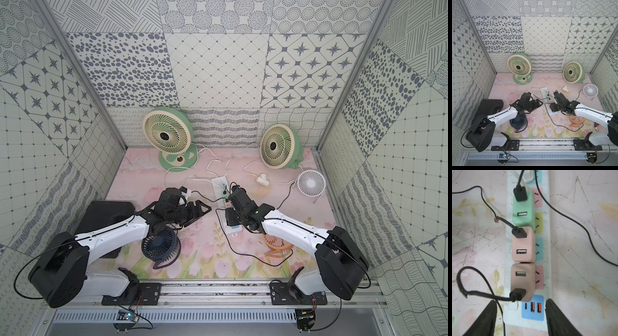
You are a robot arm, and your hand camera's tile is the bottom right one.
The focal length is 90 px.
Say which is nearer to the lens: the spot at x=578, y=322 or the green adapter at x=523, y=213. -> the green adapter at x=523, y=213
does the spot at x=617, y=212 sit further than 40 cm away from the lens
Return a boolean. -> false
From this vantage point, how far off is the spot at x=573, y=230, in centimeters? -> around 18.3 cm
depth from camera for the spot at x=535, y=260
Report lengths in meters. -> around 0.155 m
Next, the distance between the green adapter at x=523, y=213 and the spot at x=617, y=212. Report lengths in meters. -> around 0.165 m
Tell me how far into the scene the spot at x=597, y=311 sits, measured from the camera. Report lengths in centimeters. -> around 16.8 cm
